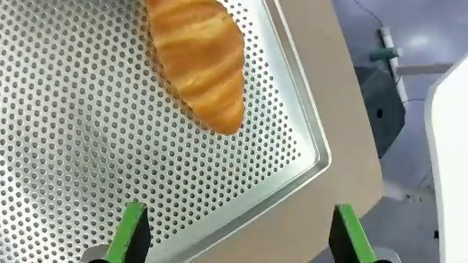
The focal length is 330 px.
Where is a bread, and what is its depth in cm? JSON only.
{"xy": [195, 60], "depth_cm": 22.9}
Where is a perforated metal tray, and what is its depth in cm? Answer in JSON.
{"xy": [41, 124], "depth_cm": 21.9}
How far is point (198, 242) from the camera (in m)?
0.279
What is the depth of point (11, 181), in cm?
20.7
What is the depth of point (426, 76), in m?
1.854
